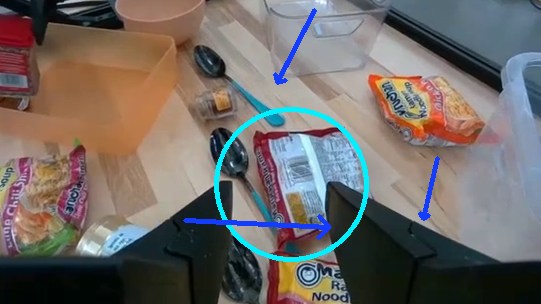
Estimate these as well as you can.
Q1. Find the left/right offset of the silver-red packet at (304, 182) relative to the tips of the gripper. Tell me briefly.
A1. I'd say 4.5 cm right.

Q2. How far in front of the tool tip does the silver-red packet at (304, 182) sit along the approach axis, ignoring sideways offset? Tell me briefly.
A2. Close to 19.5 cm.

